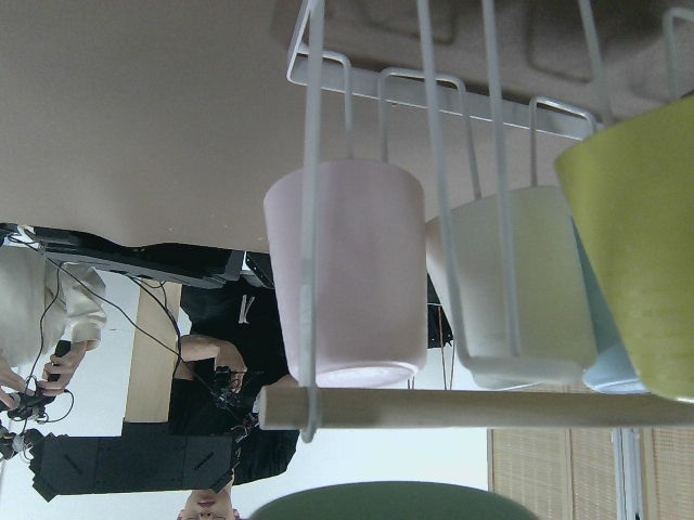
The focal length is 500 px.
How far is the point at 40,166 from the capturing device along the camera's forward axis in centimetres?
41.7

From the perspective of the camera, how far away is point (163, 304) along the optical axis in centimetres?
119.2

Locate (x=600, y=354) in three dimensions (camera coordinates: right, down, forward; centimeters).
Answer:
(11.8, 4.3, 23.6)

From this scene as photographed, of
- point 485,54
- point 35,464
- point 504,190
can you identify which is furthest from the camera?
point 35,464

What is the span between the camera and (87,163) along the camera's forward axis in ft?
1.343

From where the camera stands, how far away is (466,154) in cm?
36.7

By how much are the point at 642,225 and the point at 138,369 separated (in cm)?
121.2

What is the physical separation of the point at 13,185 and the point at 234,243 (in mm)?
256

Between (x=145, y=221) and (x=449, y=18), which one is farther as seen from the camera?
(x=145, y=221)

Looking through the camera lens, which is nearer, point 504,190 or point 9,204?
point 504,190

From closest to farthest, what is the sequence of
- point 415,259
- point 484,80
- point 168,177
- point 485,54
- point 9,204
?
point 415,259, point 485,54, point 484,80, point 168,177, point 9,204

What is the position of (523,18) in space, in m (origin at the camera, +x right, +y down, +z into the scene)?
(0.079, -0.109, 0.225)

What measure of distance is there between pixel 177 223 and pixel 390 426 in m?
0.472

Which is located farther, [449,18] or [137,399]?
[137,399]

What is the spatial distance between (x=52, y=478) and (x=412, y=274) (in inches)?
46.21

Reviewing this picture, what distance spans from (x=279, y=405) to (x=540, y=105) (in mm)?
236

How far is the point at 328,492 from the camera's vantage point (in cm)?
17.0

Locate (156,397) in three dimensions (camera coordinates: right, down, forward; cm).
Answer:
(-44.7, 31.4, 118.0)

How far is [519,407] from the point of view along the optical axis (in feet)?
0.586

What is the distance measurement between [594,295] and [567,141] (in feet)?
0.480

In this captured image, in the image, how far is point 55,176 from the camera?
0.438 m

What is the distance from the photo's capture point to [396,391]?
0.168 meters

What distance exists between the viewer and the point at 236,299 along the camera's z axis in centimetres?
170.9
